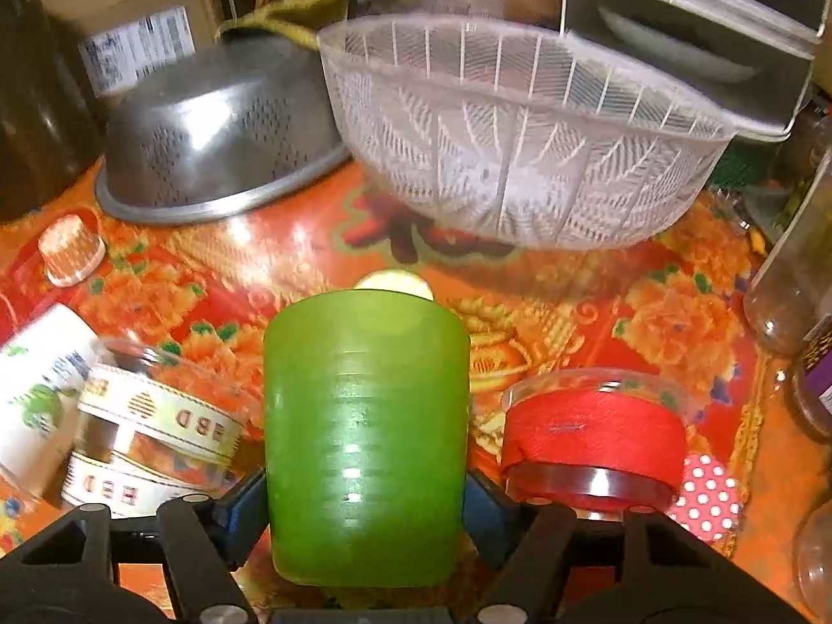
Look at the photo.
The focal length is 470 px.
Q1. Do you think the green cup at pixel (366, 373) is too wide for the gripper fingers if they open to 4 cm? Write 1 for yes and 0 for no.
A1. 1

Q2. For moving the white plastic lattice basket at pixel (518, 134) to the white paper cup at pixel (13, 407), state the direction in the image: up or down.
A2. Down

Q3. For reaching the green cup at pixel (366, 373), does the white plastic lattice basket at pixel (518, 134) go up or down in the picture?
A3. Down

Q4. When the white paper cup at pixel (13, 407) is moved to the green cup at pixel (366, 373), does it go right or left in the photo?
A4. Right

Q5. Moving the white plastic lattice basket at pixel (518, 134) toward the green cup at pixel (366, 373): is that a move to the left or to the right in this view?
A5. Left

